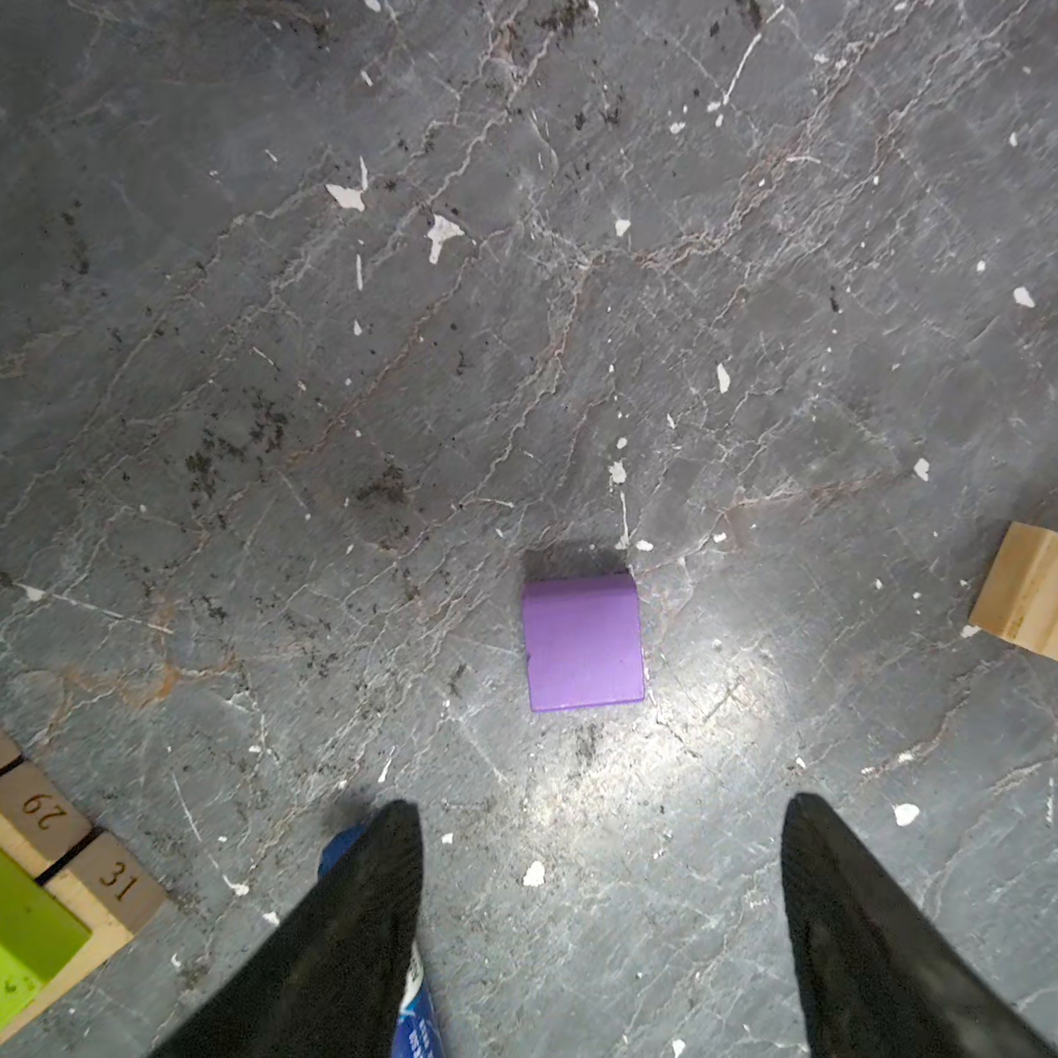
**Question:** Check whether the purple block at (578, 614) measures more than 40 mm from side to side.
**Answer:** nope

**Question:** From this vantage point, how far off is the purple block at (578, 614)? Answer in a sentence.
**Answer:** In camera coordinates, the purple block at (578, 614) has a depth of 15.0 cm.

